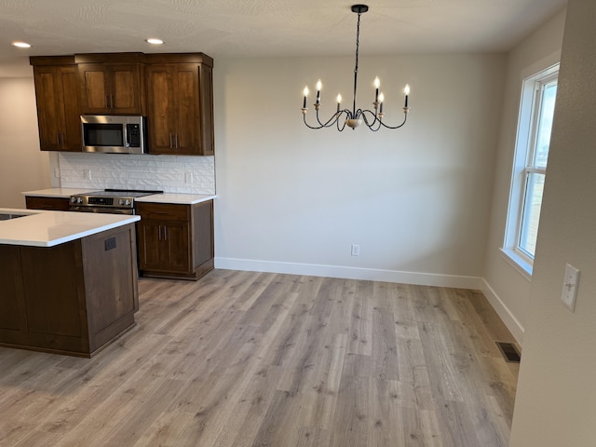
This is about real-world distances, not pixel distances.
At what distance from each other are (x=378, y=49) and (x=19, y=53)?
12.8ft

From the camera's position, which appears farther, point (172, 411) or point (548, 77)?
point (548, 77)

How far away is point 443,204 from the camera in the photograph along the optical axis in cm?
433

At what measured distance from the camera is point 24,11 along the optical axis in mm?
2990

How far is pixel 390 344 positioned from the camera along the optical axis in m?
3.10

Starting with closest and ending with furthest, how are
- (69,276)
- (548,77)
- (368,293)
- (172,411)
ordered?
(172,411) → (69,276) → (548,77) → (368,293)

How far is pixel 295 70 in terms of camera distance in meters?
4.41

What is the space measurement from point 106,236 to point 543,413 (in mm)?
2687

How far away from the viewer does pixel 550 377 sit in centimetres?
120

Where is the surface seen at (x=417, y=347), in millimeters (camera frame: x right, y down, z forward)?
(908, 944, 3041)

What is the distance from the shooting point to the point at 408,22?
3121 millimetres

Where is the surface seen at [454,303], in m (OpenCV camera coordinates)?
(1.56, 0.79, 3.98)

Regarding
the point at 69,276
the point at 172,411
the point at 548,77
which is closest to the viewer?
the point at 172,411

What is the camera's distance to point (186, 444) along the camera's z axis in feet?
6.51

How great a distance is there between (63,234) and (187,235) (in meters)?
1.89

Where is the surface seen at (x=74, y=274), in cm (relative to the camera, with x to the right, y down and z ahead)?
(-148, 33, 264)

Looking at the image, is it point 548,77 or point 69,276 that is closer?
point 69,276

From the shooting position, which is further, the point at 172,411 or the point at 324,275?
the point at 324,275

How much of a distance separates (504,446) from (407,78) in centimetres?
343

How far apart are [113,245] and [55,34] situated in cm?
217

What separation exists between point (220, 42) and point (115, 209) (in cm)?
207

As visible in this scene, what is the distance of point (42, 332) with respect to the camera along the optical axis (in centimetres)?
279

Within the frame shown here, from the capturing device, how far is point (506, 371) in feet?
8.95
